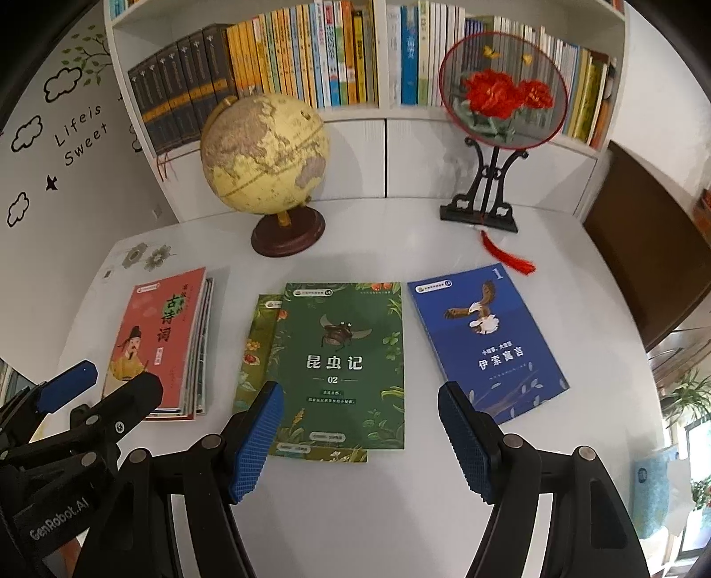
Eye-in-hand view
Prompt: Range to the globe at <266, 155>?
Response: 27.1 cm

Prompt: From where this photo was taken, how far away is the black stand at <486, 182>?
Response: 40.1 cm

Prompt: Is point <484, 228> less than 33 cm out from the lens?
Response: nope

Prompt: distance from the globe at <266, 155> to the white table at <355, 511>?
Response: 41.1 cm

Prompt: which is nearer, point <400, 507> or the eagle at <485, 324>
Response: point <400, 507>

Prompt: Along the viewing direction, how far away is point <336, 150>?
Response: 43.8 cm

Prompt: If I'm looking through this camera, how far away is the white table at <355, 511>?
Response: 23.5 cm

